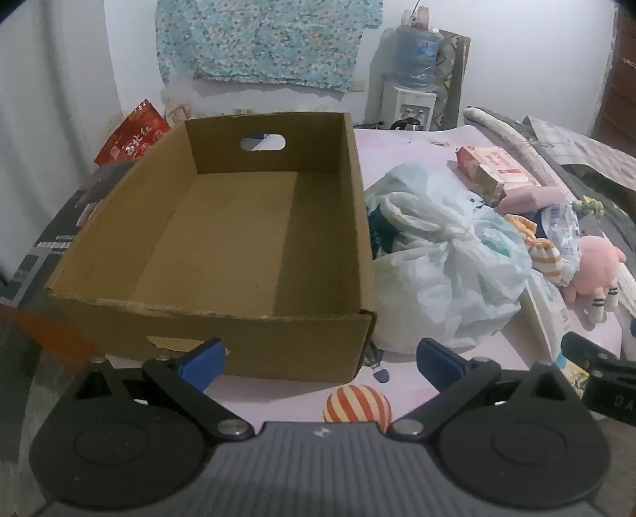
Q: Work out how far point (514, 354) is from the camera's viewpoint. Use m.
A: Close to 0.269 m.
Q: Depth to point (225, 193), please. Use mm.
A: Approximately 449 mm.
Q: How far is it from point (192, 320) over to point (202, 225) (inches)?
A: It's about 9.8 in.
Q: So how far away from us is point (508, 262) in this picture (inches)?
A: The depth is 9.0 in.
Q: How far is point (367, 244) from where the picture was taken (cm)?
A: It's about 21.3 cm away.
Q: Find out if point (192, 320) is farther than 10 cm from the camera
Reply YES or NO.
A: YES
